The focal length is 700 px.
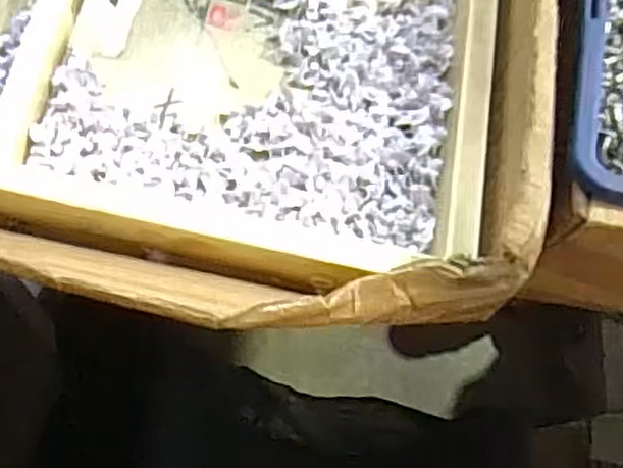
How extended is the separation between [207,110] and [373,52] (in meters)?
0.07

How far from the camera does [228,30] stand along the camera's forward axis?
27.8cm

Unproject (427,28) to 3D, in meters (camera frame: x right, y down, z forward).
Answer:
(0.043, -0.080, 0.284)

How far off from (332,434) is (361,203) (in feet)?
1.50

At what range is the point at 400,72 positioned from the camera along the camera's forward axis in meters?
0.28

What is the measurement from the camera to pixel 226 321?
214 mm

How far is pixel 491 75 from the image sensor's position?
266mm

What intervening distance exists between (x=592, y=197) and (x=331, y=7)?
0.12 metres

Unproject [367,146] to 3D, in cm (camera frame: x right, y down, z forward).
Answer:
(1.9, -3.2, 26.4)

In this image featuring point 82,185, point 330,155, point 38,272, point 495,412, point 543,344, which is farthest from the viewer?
point 543,344

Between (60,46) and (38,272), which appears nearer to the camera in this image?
(38,272)

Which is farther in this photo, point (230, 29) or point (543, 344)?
point (543, 344)

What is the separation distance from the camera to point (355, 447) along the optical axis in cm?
67.0

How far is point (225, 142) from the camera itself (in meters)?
0.26

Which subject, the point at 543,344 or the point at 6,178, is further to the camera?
the point at 543,344

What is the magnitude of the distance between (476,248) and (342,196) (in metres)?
0.05

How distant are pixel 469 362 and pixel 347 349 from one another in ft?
0.55

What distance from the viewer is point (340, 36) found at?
0.903 feet

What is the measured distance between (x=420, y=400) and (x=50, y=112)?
0.87m

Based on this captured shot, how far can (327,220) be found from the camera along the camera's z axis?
251mm

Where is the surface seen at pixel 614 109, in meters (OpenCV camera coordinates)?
(0.094, -0.040, 0.247)

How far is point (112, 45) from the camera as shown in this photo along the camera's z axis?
264mm

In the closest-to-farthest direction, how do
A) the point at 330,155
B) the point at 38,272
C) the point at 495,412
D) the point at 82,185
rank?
the point at 38,272 → the point at 82,185 → the point at 330,155 → the point at 495,412
